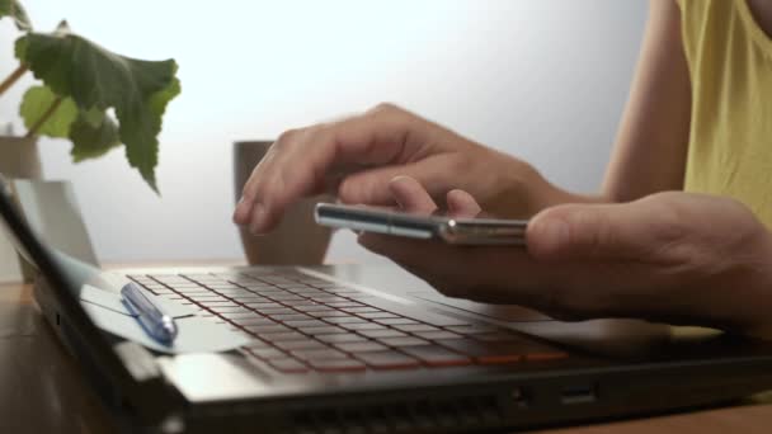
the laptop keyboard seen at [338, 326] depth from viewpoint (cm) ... 73
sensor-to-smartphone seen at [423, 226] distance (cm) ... 63
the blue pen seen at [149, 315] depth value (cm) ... 69
